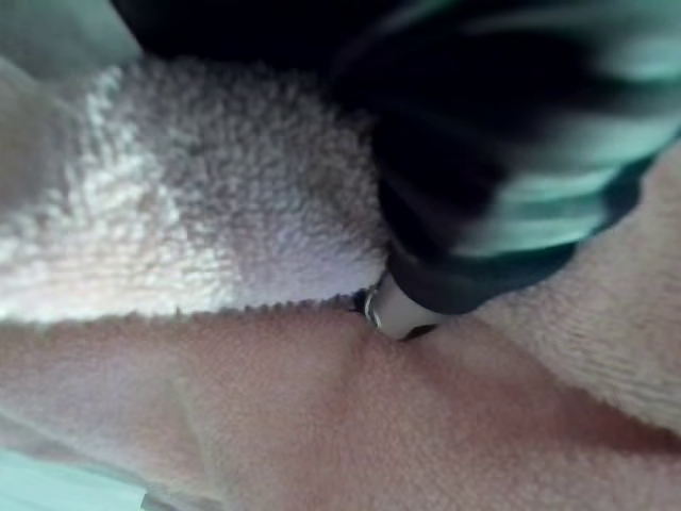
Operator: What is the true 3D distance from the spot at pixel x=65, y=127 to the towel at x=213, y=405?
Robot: 77 mm
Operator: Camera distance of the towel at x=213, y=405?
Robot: 93 mm
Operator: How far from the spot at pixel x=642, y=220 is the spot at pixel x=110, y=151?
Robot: 133 mm
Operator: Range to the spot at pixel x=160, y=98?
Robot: 71 mm
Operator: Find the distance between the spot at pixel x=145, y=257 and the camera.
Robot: 80 mm
